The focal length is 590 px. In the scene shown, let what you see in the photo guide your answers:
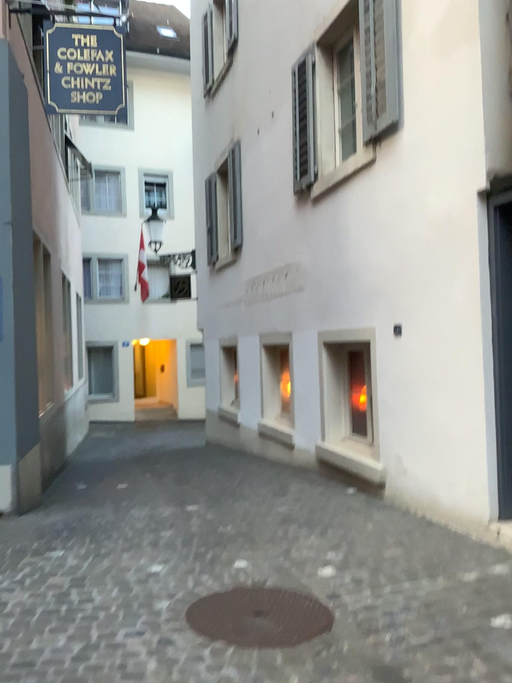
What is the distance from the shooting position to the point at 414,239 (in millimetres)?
4353

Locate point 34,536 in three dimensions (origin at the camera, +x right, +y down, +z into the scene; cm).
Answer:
(-150, 132, 403)

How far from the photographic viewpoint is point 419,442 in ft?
14.3

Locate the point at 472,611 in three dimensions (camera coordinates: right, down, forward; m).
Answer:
(1.01, 1.26, 2.79)

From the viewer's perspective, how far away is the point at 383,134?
15.6ft

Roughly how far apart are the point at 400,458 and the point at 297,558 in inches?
54.4

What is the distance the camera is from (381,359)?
194 inches

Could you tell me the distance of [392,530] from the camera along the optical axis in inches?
160

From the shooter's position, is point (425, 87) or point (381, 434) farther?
point (381, 434)

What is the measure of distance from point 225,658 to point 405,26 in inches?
170

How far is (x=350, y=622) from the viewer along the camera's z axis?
275cm

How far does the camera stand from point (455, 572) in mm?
3241

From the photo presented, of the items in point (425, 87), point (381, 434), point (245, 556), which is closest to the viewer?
point (245, 556)

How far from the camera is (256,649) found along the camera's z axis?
248cm

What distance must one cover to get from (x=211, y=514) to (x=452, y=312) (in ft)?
7.93

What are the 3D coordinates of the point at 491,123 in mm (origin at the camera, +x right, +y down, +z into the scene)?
(1479, -1368, 3704)

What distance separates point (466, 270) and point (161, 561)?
262cm

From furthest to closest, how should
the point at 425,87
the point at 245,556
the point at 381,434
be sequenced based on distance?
the point at 381,434
the point at 425,87
the point at 245,556

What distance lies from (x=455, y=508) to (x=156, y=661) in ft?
7.69

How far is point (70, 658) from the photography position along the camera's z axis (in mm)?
2385

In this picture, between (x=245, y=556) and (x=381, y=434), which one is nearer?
(x=245, y=556)

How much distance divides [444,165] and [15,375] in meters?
3.57
